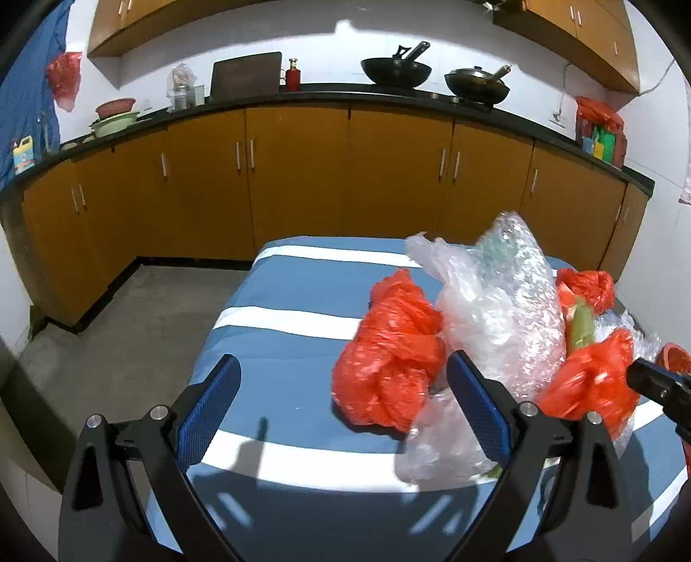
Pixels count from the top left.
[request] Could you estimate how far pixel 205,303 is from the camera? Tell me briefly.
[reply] Estimated at 100.4 centimetres.
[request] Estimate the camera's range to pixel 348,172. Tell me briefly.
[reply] Close to 92.0 centimetres.
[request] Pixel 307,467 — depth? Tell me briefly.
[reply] 13.8 centimetres, roughly.
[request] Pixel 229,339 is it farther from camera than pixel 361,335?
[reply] yes
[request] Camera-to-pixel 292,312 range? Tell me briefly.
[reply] That's 25.8 centimetres.
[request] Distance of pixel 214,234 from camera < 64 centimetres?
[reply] no
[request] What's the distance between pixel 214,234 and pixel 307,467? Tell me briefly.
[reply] Around 113.0 centimetres, point to point.
